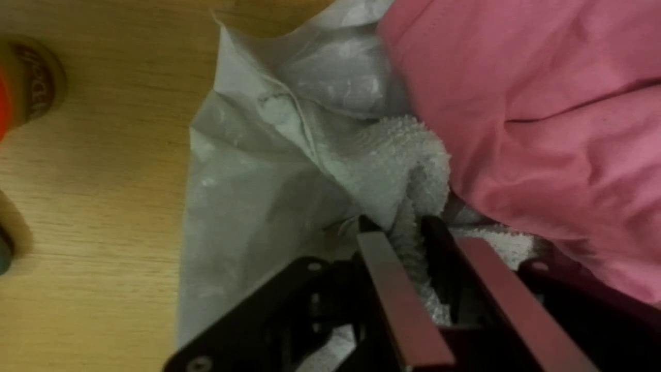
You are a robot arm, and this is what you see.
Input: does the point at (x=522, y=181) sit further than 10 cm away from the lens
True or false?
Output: True.
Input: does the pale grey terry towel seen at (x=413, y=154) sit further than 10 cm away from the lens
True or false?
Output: True.
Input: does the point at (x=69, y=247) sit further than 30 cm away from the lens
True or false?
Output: False.
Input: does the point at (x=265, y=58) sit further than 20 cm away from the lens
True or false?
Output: False.
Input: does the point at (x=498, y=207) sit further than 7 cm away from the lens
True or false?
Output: True.
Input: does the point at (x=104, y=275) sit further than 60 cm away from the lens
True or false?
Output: False.
